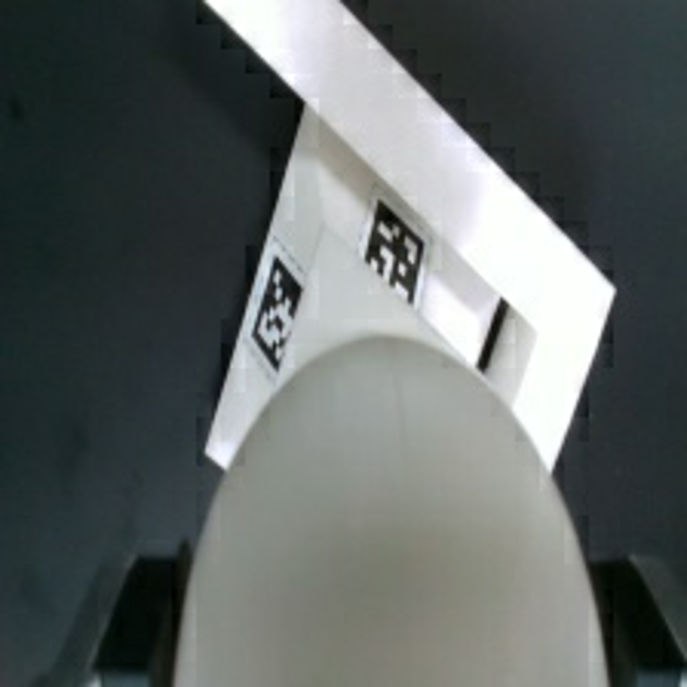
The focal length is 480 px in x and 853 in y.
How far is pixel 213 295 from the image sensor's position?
193 mm

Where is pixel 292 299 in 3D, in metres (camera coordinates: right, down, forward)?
(-0.020, -0.008, 0.175)

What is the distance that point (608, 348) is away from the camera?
0.661ft

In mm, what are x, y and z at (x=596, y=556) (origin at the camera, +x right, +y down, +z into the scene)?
(109, 54, 213)

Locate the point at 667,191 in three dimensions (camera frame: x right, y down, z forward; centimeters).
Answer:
(12.7, -3.3, 19.4)

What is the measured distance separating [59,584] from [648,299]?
0.26 meters

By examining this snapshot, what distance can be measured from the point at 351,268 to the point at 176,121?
92mm

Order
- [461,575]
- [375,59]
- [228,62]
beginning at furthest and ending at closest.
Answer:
1. [228,62]
2. [375,59]
3. [461,575]

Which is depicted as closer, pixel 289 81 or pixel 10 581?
pixel 289 81

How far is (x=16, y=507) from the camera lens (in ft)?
0.66

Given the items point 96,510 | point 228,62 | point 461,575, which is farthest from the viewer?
point 96,510

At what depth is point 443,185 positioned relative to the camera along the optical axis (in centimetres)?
16.0

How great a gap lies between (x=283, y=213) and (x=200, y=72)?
0.143 ft

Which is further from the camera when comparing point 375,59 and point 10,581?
point 10,581

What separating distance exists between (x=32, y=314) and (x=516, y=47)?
0.20 metres

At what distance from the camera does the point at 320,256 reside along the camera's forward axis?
0.427 feet

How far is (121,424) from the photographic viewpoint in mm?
199

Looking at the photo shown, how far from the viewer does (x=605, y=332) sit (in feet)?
0.66

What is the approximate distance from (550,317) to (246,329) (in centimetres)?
11.0

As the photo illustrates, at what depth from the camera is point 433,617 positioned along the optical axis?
0.07m

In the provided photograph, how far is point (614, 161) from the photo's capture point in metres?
0.19

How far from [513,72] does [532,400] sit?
7.1 centimetres

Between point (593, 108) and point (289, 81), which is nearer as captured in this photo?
point (289, 81)
